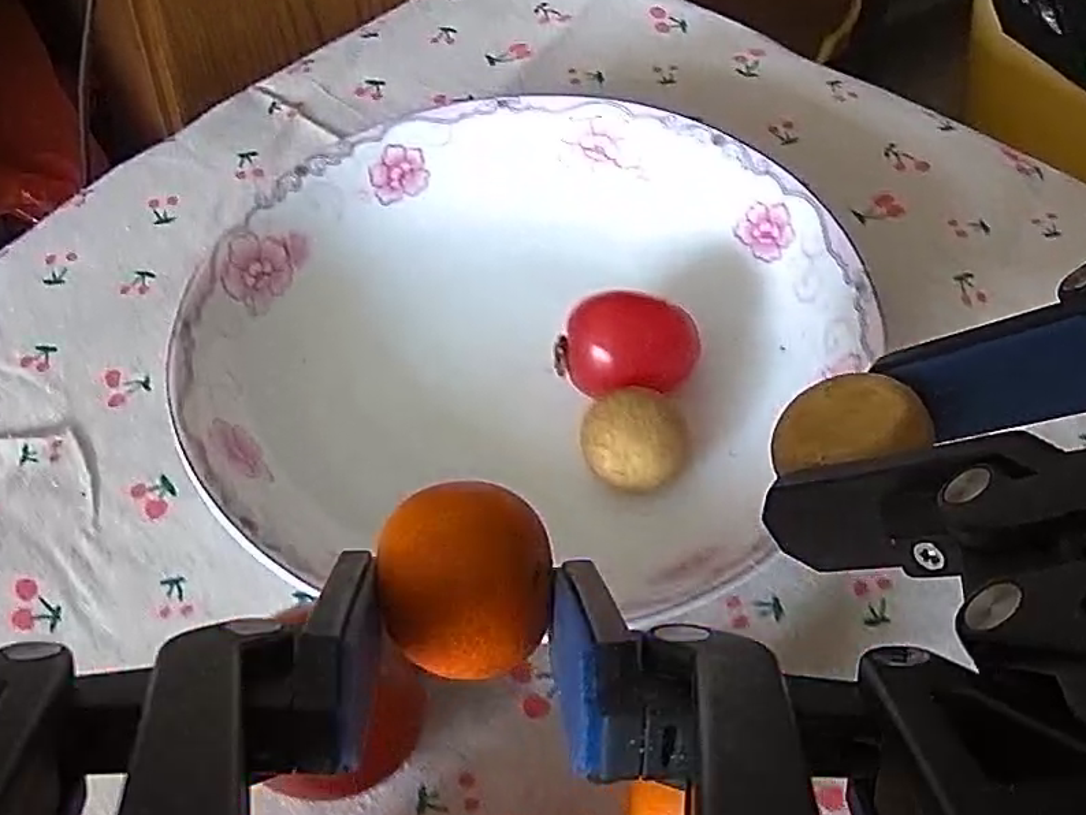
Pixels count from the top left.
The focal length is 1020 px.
Moving the white floral bowl located at column 364, row 335 horizontally to reach the red cherry tomato located at column 623, row 335: right or left? -> right
Is the red cherry tomato located at column 623, row 335 more than 5 centimetres wide? -> nope
